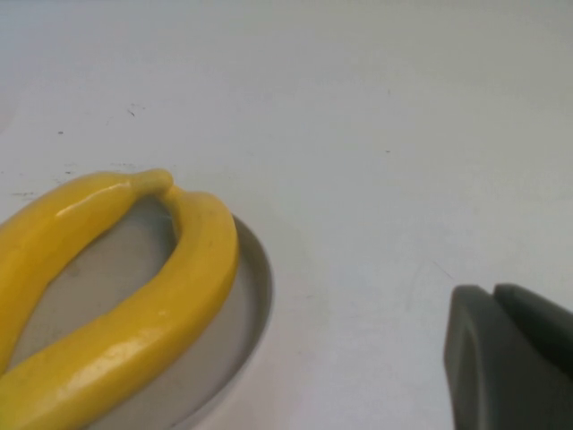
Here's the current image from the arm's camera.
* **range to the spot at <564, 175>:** 40.1 centimetres
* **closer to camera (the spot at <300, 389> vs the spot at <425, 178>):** The spot at <300, 389>
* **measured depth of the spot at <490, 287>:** 30.8 centimetres
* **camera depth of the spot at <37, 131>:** 41.0 centimetres
